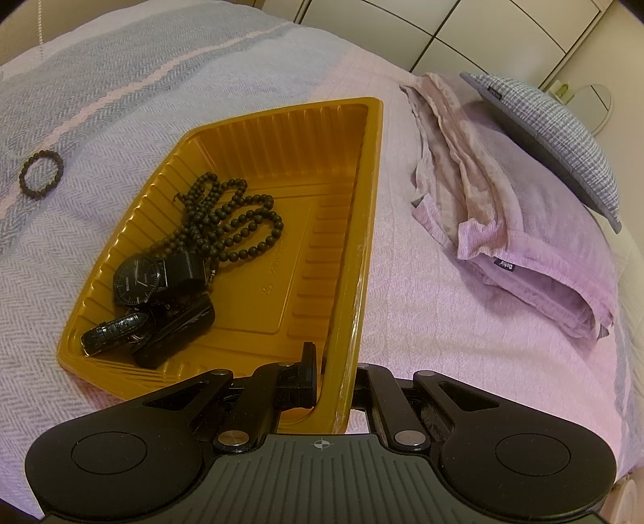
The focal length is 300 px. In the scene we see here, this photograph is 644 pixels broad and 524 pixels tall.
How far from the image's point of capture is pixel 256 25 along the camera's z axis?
69.3cm

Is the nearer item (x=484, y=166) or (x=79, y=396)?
(x=79, y=396)

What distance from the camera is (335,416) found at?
0.302 ft

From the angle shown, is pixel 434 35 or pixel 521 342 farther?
pixel 434 35

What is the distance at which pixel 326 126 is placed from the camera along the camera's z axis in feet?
0.797

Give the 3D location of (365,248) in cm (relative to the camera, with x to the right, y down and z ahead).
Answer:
(2.0, -1.4, 13.4)

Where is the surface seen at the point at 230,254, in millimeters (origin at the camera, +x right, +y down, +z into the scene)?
(-70, -20, 230)

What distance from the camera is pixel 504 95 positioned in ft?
1.339

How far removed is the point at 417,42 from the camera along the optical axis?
1.490 meters

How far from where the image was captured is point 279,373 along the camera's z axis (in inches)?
3.64

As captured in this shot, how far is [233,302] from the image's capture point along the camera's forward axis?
0.702 ft

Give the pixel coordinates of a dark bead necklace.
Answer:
(226, 214)

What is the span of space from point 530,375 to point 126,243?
51.0 cm

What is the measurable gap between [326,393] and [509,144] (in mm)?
534

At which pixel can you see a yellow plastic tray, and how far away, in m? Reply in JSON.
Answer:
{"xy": [354, 250], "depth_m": 0.134}

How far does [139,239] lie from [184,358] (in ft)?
0.356

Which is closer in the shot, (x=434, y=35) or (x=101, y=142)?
(x=101, y=142)

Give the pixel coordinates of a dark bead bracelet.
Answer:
(41,174)

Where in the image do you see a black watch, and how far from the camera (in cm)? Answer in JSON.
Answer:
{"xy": [139, 280], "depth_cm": 19.0}

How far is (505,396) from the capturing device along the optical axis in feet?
1.000

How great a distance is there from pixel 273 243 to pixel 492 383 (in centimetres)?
29.7
